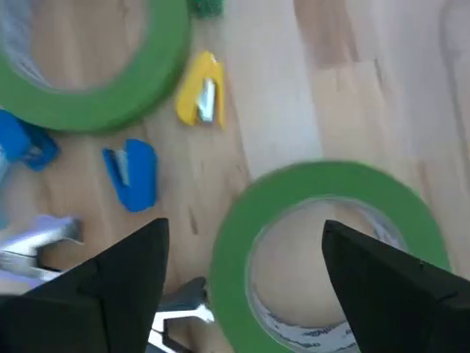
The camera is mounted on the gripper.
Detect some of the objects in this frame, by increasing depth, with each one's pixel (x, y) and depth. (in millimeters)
1. green tape roll: [247, 324]; 164 mm
2. yellow mini stapler: [201, 96]; 169 mm
3. blue mini stapler: [132, 171]; 171 mm

